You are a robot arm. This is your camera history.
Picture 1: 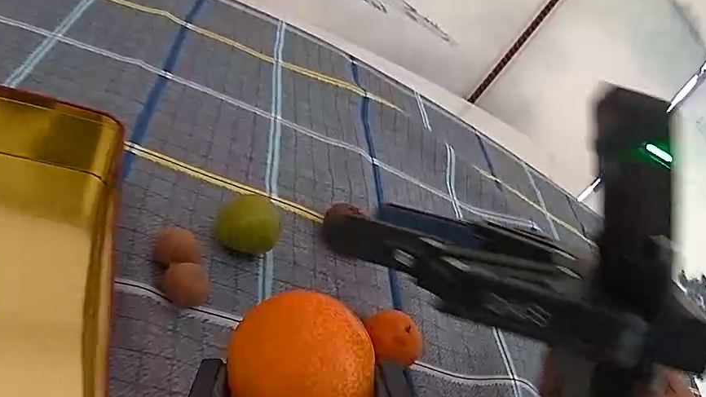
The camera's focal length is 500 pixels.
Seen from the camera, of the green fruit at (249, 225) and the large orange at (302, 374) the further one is the green fruit.
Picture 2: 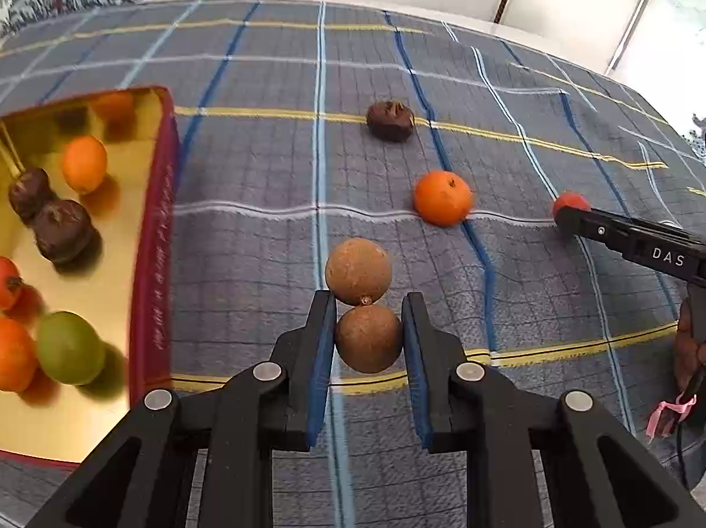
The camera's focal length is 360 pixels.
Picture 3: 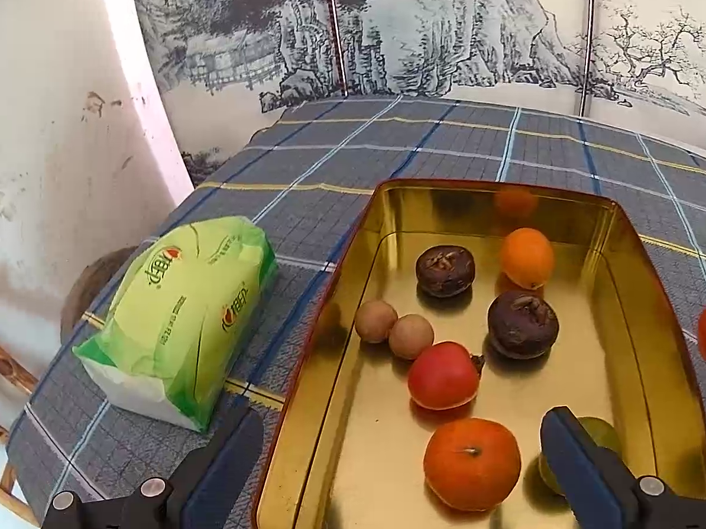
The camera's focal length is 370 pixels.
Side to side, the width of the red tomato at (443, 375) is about 1.3 inches.
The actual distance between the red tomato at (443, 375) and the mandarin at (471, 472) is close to 2.0 inches.
